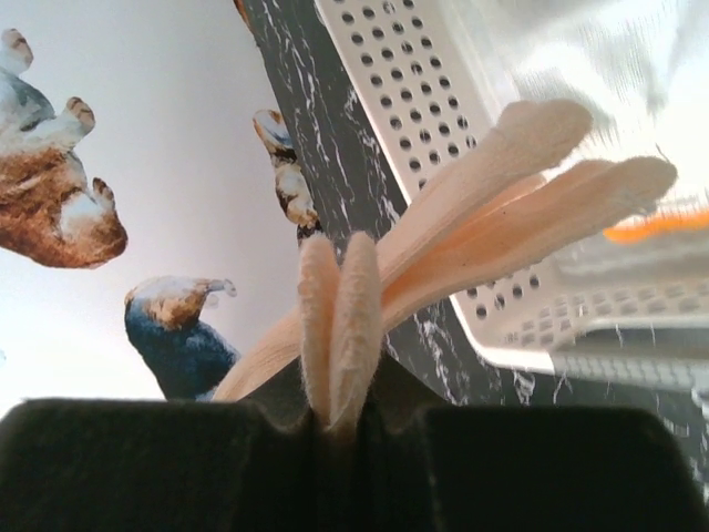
Give me the range from the camera to the spot at pixel (144, 388). Measure in inches. Leave out the unit.
Answer: 26.3
Give me the range from the camera to the spot at pixel (38, 208). Measure in inches. Leave out the unit.
Answer: 22.9
Give me the range from the camera to the spot at pixel (352, 190). Measure in inches. Leave out the unit.
Answer: 21.3
